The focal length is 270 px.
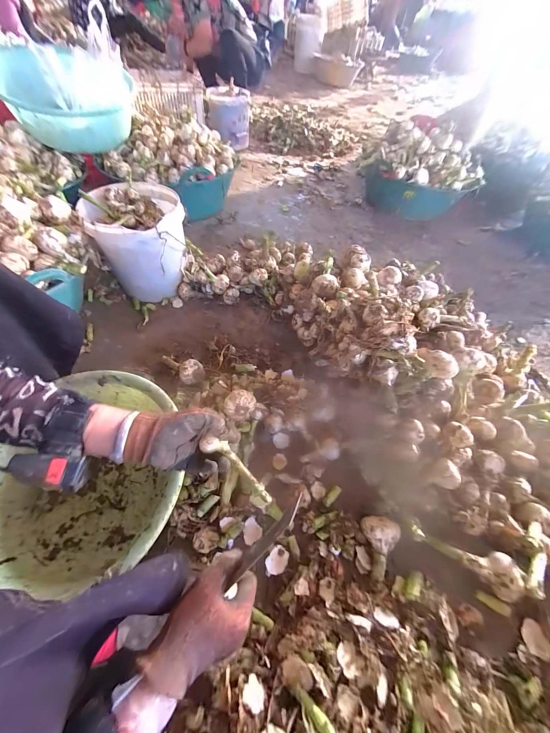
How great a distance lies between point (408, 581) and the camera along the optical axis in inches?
17.30

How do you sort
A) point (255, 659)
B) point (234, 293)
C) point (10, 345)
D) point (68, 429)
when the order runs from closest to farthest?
point (68, 429), point (255, 659), point (10, 345), point (234, 293)

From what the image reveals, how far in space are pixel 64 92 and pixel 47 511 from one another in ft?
3.617

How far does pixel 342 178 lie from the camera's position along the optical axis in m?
1.478

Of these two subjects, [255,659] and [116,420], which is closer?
[116,420]

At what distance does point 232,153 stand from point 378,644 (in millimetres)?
1468

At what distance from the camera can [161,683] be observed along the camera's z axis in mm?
236

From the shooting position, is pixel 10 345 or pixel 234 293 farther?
pixel 234 293

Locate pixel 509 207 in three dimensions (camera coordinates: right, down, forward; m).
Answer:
(1.137, -0.772, 1.293)

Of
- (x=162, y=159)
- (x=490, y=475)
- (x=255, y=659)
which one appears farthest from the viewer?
(x=162, y=159)

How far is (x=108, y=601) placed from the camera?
0.197m

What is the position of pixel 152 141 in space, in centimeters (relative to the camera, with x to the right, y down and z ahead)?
(-42.6, -78.3, 92.7)

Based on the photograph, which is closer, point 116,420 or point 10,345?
point 116,420

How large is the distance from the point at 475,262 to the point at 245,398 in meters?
1.070

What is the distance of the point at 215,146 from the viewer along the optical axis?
1.046m

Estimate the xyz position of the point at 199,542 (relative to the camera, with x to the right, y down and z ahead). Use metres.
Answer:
(-0.131, 0.307, 0.464)

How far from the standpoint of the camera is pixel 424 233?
1.106m

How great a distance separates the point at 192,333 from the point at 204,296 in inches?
5.56

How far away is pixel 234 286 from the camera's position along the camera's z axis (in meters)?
0.832

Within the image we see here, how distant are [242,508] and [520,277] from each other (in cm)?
126.0

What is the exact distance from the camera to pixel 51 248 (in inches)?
22.81

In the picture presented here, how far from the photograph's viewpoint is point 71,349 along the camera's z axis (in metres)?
0.493

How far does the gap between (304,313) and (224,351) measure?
0.230 meters
